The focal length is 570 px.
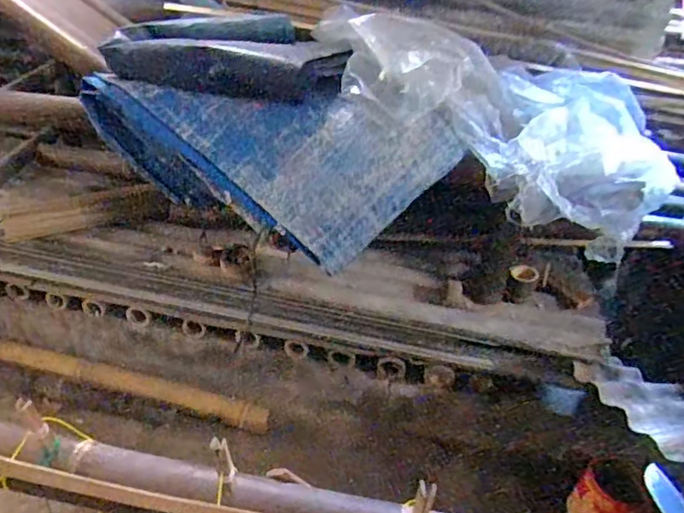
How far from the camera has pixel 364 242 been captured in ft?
4.167

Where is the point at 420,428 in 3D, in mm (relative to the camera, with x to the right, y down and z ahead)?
(209, 477, 1611)

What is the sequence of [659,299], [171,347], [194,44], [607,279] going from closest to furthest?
[194,44] → [607,279] → [171,347] → [659,299]

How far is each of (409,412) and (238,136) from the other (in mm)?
884

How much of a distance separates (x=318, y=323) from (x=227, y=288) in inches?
10.15

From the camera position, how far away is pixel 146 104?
48.68 inches

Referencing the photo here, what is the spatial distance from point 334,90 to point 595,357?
34.54 inches

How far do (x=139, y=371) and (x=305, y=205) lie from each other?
31.21 inches

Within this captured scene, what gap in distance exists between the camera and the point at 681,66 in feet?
5.207

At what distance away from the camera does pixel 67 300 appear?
61.97 inches

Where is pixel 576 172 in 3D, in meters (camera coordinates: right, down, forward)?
(0.457, -0.165, 1.229)

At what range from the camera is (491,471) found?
63.26 inches

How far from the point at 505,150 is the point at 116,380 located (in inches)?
47.42

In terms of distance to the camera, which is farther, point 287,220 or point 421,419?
point 421,419

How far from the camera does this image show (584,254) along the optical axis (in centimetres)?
134.1

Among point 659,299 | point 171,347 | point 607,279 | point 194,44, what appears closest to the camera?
point 194,44

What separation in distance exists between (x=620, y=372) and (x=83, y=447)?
136.3 cm

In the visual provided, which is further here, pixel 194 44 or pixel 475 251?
pixel 475 251

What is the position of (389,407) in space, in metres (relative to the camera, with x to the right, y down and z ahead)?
(0.123, 0.417, 1.595)

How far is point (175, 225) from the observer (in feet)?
4.897

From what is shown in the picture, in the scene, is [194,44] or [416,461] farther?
[416,461]

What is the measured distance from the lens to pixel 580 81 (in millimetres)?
1444

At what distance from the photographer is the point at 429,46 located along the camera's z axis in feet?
4.009
